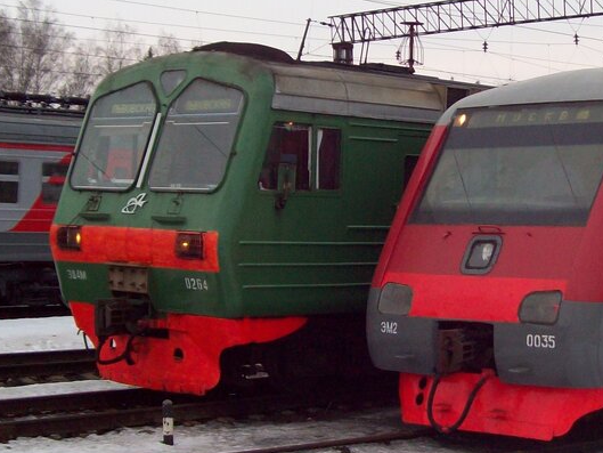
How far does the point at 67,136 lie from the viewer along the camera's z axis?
2138 cm

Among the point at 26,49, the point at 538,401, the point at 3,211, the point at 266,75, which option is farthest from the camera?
the point at 26,49

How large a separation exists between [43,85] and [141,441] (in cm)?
5188

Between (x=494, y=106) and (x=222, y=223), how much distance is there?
253cm

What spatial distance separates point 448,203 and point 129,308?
3.11m

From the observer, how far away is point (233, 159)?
35.0 ft

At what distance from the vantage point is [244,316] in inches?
416

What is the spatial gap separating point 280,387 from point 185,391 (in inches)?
52.2

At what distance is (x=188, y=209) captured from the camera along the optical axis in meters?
10.8

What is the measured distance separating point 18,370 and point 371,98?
204 inches

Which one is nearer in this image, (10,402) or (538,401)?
(538,401)

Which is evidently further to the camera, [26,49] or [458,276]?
[26,49]

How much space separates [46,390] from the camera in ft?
41.9

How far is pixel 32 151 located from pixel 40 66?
37085 millimetres

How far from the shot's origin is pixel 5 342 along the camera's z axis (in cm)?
1707

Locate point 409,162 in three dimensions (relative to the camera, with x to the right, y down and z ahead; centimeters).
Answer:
(109, -64, 1209)

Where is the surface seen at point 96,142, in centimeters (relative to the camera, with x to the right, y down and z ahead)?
(-201, -83, 1221)

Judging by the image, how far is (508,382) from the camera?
29.2ft

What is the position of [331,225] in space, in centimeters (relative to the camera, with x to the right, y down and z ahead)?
(28, -1, 1134)

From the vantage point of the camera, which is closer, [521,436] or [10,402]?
[521,436]

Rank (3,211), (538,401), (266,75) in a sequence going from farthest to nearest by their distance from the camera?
1. (3,211)
2. (266,75)
3. (538,401)

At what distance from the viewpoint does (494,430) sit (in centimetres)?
917

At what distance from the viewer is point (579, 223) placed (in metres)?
8.83
